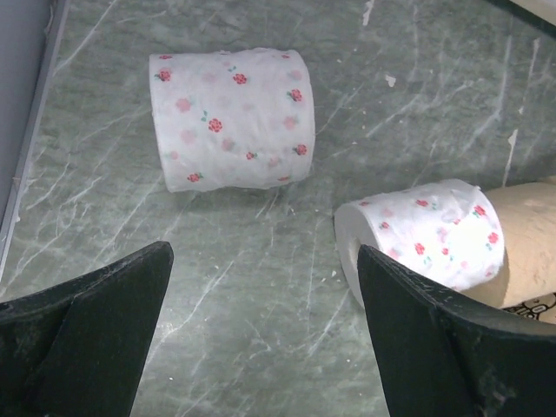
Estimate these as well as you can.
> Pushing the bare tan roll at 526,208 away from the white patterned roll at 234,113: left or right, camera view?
right
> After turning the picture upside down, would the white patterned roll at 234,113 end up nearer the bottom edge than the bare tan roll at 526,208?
yes
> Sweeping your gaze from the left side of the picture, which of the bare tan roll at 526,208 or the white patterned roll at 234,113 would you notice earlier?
the white patterned roll
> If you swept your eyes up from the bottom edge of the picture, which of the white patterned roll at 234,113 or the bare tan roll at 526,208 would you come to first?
the bare tan roll
